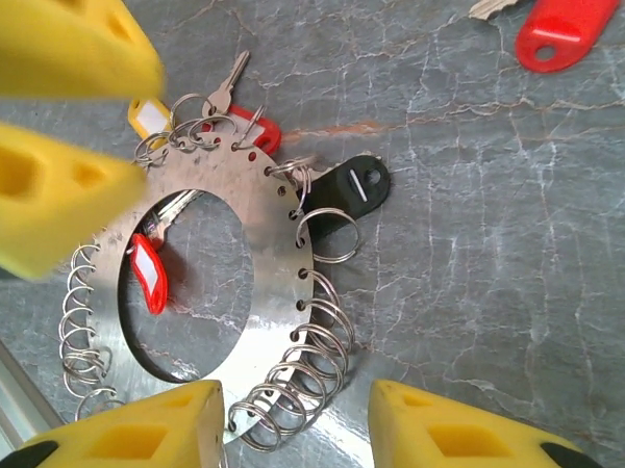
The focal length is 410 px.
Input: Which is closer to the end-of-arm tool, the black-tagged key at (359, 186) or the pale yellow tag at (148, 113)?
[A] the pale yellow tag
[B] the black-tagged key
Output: B
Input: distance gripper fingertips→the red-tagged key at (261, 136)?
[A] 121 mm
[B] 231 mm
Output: A
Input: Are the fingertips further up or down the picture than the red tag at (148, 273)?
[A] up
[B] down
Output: B
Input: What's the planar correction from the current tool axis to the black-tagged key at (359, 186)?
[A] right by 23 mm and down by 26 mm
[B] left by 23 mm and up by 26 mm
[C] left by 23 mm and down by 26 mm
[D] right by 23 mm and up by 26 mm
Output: D
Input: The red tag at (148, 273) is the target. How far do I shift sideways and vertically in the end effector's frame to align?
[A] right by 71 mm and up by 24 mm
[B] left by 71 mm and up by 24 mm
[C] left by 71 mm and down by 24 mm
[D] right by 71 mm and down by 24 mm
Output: C
